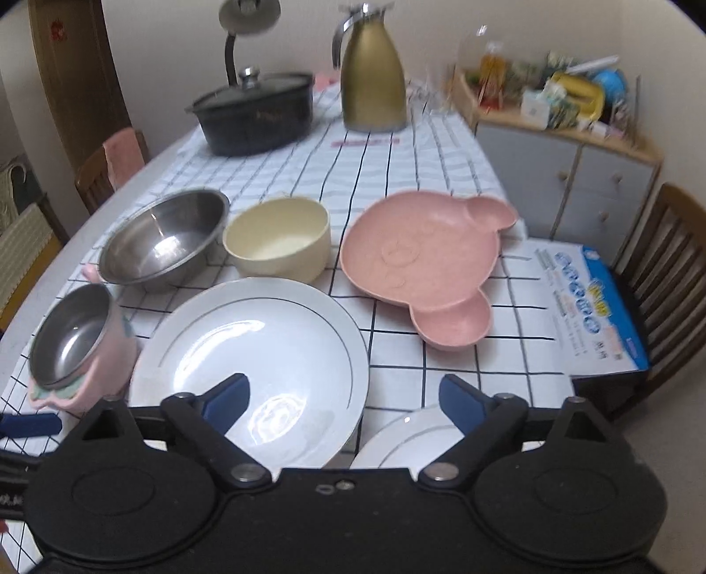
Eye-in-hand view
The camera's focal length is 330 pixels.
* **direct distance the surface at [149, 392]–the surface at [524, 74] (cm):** 112.7
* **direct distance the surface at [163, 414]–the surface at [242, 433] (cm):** 17.7
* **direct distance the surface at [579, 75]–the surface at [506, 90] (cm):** 31.9
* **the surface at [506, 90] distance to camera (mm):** 674
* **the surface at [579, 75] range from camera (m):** 0.636
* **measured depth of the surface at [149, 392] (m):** 0.239
